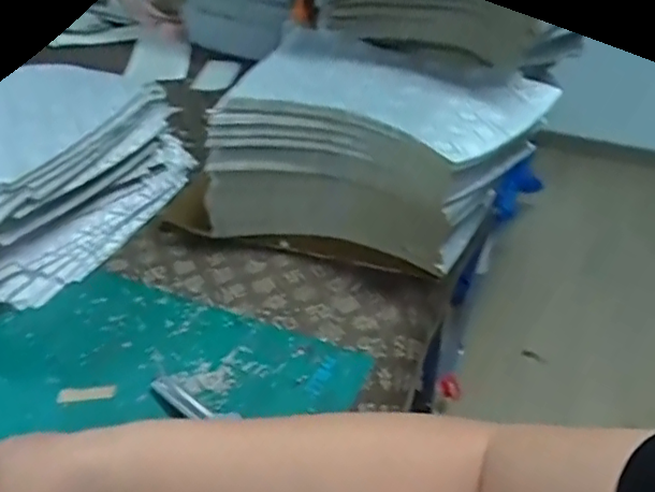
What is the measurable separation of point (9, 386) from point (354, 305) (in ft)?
1.028

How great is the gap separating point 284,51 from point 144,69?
18.28 inches

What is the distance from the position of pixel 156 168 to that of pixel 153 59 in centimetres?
53.8

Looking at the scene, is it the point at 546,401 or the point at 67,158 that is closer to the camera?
the point at 67,158

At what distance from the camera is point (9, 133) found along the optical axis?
639 mm

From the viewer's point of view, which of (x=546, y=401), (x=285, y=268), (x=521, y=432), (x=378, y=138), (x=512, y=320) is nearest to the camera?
(x=521, y=432)

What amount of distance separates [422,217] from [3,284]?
400 millimetres

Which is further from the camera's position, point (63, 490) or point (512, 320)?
point (512, 320)

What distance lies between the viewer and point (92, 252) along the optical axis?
2.249 feet

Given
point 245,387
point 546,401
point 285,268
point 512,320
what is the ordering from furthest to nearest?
point 546,401, point 512,320, point 285,268, point 245,387

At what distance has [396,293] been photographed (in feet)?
2.202

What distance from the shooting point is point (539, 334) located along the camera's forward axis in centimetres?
145.3

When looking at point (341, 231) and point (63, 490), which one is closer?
point (63, 490)

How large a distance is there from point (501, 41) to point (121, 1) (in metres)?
1.061

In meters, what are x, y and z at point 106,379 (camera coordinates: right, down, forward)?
(-0.185, 0.112, 0.537)

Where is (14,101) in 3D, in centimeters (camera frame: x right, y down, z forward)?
(-33.4, -15.4, 68.2)

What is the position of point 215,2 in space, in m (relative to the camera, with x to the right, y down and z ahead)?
(-0.210, -0.455, 1.198)

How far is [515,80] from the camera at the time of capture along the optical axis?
65.5 cm

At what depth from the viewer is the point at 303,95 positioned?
2.205 ft

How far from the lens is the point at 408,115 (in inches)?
24.80

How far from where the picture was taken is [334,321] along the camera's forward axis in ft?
2.013

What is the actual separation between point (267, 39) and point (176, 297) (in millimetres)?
675

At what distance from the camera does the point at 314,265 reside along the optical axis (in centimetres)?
68.7
